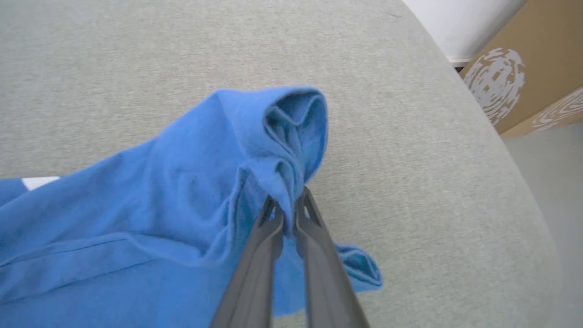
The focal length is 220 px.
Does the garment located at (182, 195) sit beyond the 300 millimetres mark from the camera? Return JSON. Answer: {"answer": false}
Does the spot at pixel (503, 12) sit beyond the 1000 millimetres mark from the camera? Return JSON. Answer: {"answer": false}
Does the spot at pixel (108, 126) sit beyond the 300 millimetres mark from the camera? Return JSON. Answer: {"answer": false}
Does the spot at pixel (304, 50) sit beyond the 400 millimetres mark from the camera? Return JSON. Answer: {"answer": false}
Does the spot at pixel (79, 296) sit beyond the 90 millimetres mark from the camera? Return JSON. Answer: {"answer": true}
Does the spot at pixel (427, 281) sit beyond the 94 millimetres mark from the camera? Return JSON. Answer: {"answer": true}
